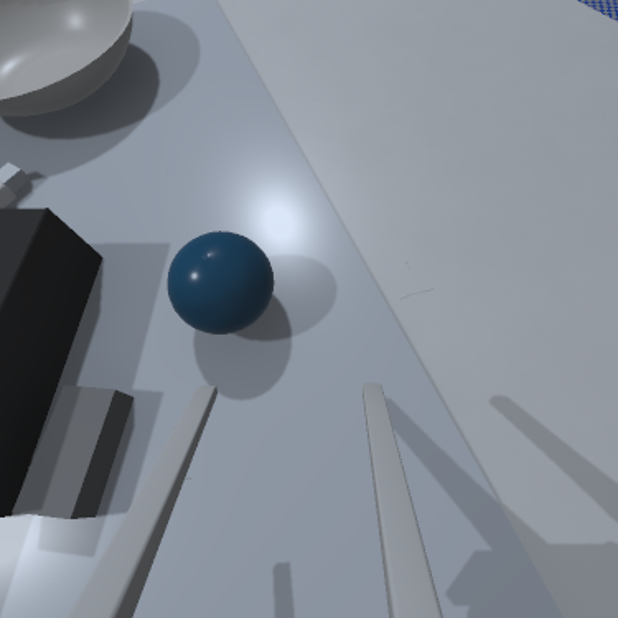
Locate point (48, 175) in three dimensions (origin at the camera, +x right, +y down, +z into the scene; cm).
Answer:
(-20.0, -10.6, 31.5)

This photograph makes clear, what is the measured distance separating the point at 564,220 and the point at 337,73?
0.221m

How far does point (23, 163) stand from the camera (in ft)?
1.062

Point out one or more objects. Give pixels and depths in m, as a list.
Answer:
- block (76, 454): 0.210 m
- bowl (25, 45): 0.375 m
- ball (220, 282): 0.199 m

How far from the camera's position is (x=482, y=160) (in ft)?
0.909

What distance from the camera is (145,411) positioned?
0.235 m

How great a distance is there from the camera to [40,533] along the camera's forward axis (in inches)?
8.59

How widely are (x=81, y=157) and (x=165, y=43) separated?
14.9cm

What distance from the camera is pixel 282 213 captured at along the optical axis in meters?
0.276

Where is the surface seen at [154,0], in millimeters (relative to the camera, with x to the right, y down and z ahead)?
(-163, -327, 403)

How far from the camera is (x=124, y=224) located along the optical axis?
28.8 cm

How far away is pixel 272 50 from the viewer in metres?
0.353

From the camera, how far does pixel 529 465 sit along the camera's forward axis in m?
0.203
